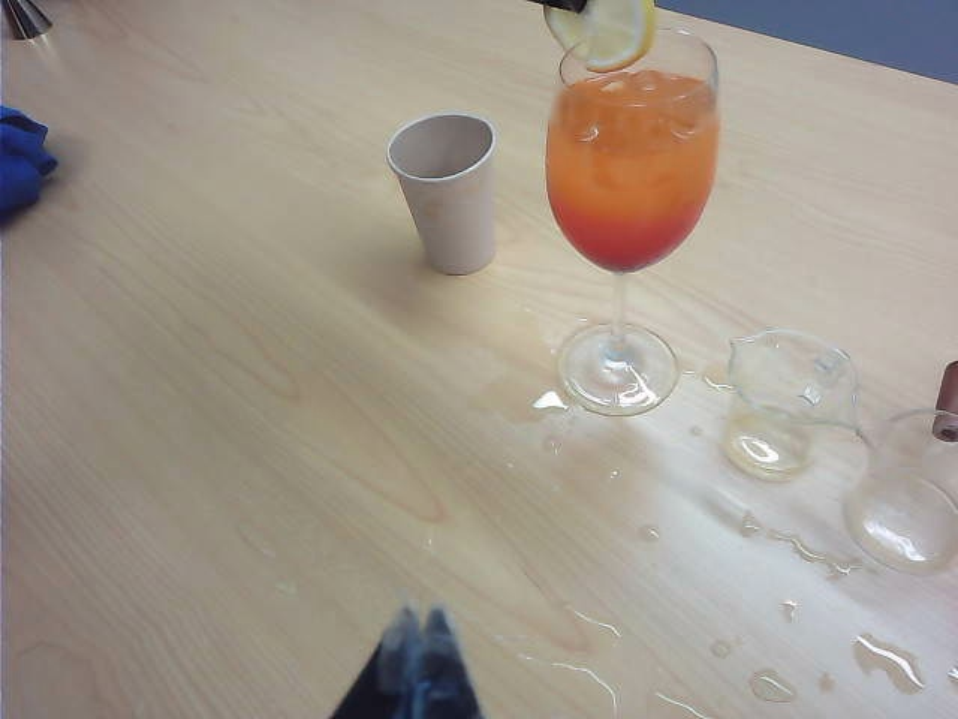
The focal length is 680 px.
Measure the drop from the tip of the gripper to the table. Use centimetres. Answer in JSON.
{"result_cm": 25.1}

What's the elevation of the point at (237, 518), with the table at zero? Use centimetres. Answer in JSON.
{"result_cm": 0.0}

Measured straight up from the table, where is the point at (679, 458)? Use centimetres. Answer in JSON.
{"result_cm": 0.0}

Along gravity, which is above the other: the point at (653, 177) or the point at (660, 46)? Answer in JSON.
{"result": "point at (660, 46)"}

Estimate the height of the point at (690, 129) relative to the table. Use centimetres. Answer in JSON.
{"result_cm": 18.4}

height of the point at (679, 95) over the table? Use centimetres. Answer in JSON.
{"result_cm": 18.9}

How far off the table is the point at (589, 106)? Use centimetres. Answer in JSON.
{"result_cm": 18.9}

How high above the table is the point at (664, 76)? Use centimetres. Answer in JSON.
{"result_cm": 19.2}

